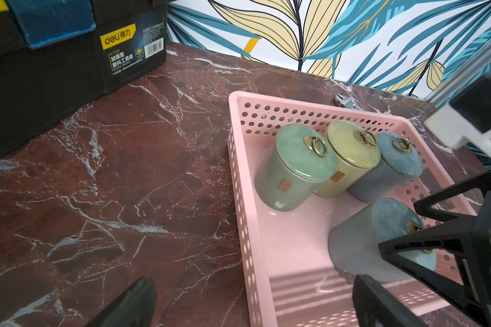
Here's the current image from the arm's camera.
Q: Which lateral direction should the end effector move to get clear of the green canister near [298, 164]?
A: left
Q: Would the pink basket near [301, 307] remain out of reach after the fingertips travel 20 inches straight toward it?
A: no
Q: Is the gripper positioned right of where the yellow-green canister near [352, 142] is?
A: no
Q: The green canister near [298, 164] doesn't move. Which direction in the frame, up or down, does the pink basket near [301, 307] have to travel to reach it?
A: up
